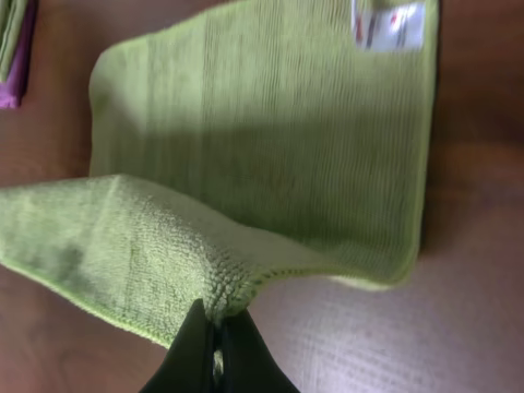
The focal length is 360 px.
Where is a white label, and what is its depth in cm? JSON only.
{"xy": [386, 28], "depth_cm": 16.8}
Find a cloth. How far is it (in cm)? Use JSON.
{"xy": [253, 187], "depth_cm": 22.0}
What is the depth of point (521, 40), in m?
0.135
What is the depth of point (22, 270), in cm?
25.5
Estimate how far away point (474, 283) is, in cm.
14.2
